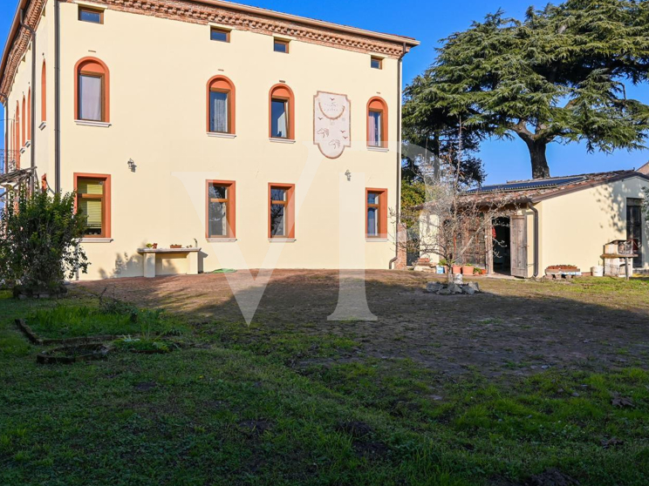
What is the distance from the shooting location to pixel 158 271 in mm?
16631

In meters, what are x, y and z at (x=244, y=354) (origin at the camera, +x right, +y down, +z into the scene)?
(-0.83, 1.16, 5.94)

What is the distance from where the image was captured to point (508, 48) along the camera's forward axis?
83.3ft

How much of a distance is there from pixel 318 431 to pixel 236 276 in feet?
41.4

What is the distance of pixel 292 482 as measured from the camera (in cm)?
286

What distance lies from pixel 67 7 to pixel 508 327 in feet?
45.8

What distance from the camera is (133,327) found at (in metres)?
7.14

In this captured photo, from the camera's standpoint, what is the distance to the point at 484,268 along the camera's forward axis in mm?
18522

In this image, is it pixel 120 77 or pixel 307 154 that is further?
pixel 307 154

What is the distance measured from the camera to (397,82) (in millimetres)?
21004

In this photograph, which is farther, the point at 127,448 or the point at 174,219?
the point at 174,219

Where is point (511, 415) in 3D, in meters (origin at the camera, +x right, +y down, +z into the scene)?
(1.33, 1.23, 4.12)

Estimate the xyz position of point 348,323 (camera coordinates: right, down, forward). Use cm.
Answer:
(34, 116, 825)

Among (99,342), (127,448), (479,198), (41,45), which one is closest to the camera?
(127,448)

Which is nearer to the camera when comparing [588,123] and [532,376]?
[532,376]

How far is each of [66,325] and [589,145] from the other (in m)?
24.1

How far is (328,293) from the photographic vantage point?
12.2 m

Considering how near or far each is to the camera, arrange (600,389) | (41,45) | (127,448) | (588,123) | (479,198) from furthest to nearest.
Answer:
1. (588,123)
2. (479,198)
3. (41,45)
4. (600,389)
5. (127,448)

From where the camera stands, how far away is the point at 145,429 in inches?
140

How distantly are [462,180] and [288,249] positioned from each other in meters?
8.53

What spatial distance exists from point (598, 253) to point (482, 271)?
3.70 meters

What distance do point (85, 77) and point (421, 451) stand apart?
15522 millimetres

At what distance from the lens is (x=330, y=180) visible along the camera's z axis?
64.0 ft
